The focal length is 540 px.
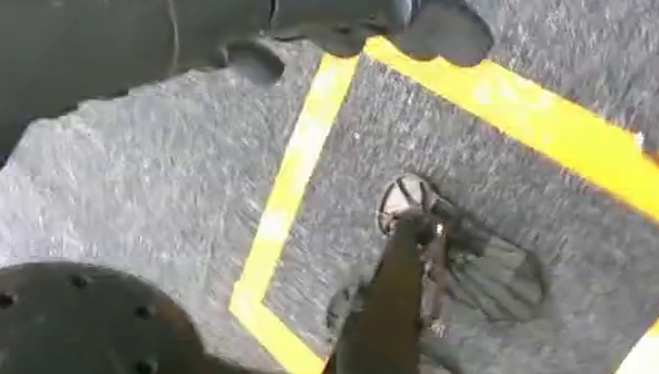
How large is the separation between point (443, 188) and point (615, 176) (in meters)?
0.191

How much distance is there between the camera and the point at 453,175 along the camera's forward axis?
62.4 centimetres

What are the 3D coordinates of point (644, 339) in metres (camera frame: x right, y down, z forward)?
(0.305, 0.147, 0.494)

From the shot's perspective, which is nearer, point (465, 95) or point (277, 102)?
point (465, 95)

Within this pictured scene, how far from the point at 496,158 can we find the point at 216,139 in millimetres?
504

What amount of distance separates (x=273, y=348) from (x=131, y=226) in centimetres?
40.5

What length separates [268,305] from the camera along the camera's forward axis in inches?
34.81

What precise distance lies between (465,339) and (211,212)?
0.513 meters

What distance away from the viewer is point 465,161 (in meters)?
0.612

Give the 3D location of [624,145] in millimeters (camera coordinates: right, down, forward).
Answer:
(280, -39, 497)

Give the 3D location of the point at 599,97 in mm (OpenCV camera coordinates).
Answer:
(260, -86, 509)

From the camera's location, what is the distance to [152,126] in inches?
39.85

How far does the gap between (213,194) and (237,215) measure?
6.5 cm

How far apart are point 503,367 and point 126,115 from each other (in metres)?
0.813

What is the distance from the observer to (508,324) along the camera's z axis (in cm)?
58.5

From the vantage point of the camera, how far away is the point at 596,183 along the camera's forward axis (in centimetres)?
51.5

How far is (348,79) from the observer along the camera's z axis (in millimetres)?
726

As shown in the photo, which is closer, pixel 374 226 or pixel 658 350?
pixel 658 350

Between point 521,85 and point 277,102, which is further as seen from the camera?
point 277,102

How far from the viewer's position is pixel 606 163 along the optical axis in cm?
50.8

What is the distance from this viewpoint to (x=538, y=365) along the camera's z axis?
567mm

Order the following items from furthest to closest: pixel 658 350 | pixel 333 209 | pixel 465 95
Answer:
pixel 333 209
pixel 465 95
pixel 658 350

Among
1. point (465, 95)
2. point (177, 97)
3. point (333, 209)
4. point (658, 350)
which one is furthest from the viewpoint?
point (177, 97)
